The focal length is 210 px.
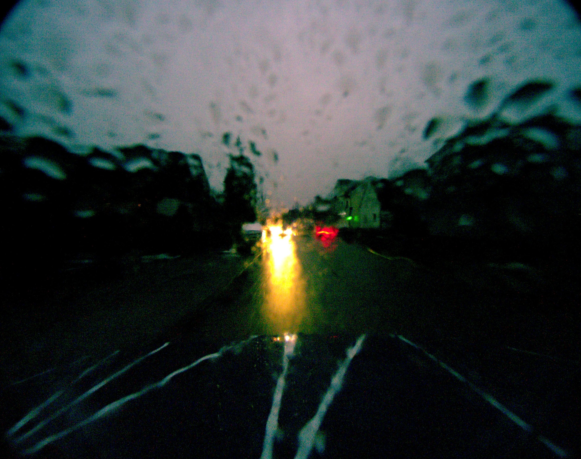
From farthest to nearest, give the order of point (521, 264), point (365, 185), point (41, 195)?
point (365, 185) > point (41, 195) > point (521, 264)

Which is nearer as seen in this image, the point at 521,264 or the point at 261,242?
the point at 521,264

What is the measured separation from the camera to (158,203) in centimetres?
1386

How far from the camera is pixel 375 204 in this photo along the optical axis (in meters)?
36.2

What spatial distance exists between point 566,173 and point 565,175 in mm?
78

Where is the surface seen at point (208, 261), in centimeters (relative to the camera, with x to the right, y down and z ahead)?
(-382, 150, 989)

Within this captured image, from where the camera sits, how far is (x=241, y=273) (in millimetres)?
7669

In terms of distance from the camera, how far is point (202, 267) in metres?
8.70

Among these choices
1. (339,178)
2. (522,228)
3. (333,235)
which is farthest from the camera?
(339,178)

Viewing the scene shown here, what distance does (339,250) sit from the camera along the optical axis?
14191 mm

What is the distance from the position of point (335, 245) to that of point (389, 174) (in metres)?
7.70

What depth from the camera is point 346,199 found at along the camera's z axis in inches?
1931

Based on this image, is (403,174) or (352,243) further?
(352,243)

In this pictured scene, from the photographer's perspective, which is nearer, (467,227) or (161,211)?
(161,211)

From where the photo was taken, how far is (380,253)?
12.4 m

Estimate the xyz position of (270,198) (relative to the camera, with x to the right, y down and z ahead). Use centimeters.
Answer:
(-218, -343, 2315)

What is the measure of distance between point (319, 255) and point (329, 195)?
28.2 metres

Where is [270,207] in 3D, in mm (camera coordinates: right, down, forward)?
(-2141, -2376, 22891)

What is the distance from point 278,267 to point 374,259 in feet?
15.9

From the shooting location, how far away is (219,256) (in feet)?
36.0

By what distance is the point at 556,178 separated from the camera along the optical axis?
1294cm

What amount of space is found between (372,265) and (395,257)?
2.72 m

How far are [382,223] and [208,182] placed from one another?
2704cm
